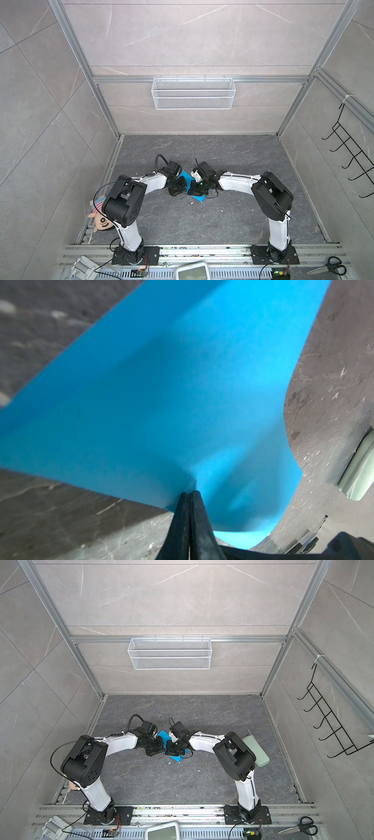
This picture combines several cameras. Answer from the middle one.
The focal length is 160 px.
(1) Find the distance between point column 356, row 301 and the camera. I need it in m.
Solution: Depth: 0.105 m.
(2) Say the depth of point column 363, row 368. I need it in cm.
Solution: Its depth is about 16.5 cm.
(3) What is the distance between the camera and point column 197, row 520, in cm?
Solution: 7.4 cm or so.
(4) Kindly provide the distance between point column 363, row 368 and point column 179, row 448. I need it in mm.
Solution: Straight line: 226 mm.
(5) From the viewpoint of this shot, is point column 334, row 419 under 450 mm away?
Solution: Yep
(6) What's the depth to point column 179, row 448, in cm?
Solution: About 7.9 cm from the camera.
